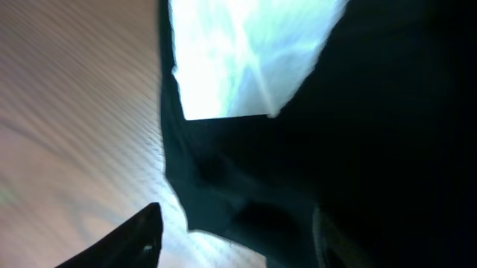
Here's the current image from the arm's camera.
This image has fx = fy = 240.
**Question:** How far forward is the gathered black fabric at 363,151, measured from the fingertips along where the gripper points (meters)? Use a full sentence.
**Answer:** Along where the gripper points, the separation between its tips and the gathered black fabric at 363,151 is 0.030 m.

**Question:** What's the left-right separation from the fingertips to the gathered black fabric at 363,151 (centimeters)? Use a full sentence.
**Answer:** Laterally, the gathered black fabric at 363,151 lies away from the gripper tips by 6.1 cm to the right.

